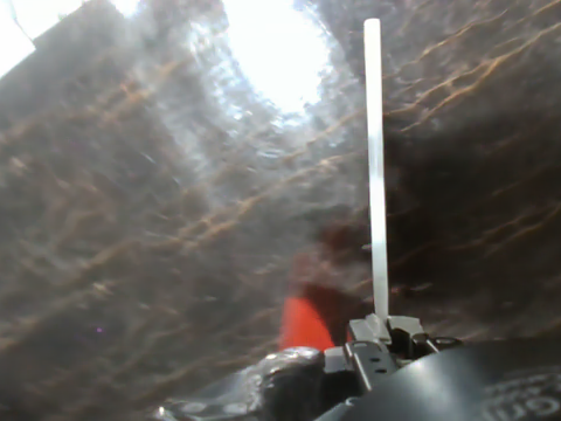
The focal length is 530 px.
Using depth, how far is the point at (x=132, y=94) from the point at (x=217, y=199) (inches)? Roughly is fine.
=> 5 in
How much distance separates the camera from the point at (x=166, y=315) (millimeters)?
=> 544 mm
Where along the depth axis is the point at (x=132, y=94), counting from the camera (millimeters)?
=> 500 mm
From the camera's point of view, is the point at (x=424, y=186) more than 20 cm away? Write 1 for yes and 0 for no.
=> 1
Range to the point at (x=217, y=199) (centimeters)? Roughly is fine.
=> 52 cm
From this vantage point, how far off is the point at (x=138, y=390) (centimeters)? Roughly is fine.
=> 56 cm
